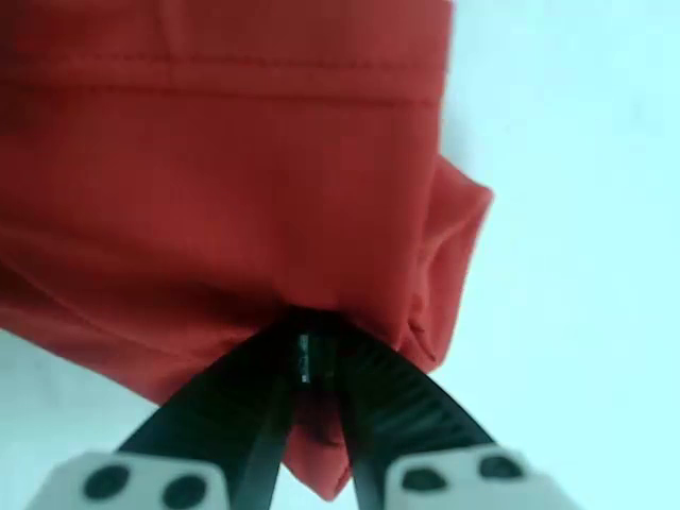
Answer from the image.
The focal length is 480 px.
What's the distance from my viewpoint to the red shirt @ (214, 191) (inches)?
4.5 in
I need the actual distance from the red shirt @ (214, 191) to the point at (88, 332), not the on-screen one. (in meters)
0.055 m
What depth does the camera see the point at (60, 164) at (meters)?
0.109 m
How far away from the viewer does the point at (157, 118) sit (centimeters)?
10.9 cm
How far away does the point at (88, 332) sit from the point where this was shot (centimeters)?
13.0 cm
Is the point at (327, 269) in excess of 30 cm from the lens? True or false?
false
